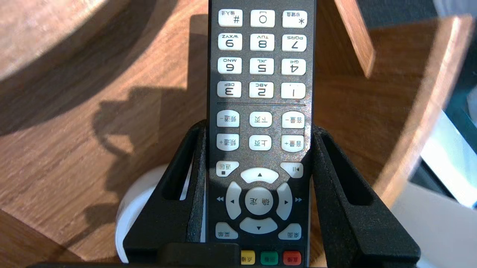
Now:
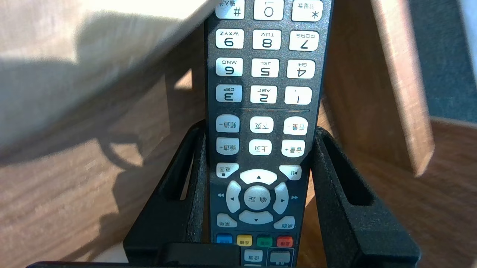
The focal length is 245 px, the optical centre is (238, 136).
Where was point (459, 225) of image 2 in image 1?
[391, 103]
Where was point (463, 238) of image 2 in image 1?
[393, 111]
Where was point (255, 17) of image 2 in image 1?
moved
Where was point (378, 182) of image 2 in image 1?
[337, 93]
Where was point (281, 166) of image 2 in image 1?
moved
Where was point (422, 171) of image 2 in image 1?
[366, 73]
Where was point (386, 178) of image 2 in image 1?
[342, 88]
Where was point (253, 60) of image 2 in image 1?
moved
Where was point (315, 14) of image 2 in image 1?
moved
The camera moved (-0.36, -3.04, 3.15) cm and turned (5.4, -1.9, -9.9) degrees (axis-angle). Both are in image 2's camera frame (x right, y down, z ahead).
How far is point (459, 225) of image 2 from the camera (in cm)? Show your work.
In image 1: (391, 103)
Lens distortion: small
Without the rotation = (391, 103) rotated by (-5.4, 1.9, 9.9) degrees = (403, 154)
Disparity in y = 154 - 225 = -71 px
Pixels from centre = 154 - 136 = 18 px
Depth = (focal length * move down - pixels from centre * move ahead) / disparity = (245 * (-3.04) - 18 * 3.15) / (-71) = (-744.8 - 56.7) / (-71) = -801.5 / (-71) = 11.3 cm
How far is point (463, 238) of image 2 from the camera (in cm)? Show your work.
In image 1: (393, 111)
Lens distortion: small
Without the rotation = (393, 111) rotated by (-5.4, 1.9, 9.9) degrees = (405, 162)
Disparity in y = 162 - 238 = -76 px
Pixels from centre = 162 - 136 = 26 px
Depth = (focal length * move down - pixels from centre * move ahead) / disparity = (245 * (-3.04) - 26 * 3.15) / (-76) = (-744.8 - 81.9) / (-76) = -826.7 / (-76) = 10.9 cm
